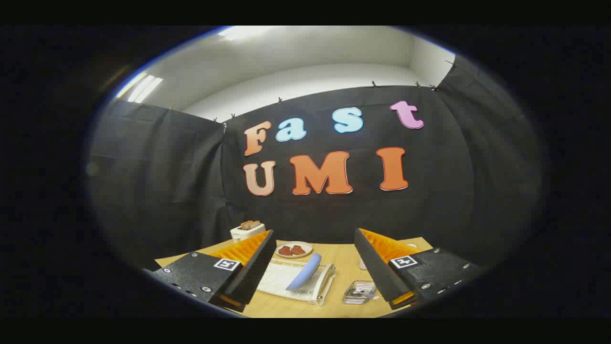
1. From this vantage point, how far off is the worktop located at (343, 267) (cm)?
about 55.6 centimetres
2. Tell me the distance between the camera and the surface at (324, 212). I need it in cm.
about 86.5 centimetres
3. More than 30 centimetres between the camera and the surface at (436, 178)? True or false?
true
